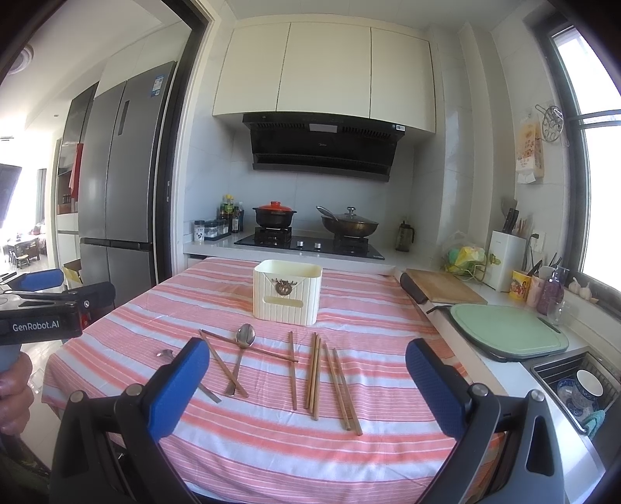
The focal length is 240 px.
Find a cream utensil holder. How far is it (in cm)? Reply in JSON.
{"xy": [285, 289], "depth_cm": 54.8}
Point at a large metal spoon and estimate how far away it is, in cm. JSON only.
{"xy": [244, 336], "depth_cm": 47.1}
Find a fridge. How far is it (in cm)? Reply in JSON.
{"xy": [121, 140], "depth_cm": 90.9}
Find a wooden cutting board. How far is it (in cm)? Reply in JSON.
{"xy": [438, 286], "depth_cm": 70.6}
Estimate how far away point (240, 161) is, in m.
1.501
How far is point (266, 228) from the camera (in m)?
1.304
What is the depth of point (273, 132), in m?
1.241
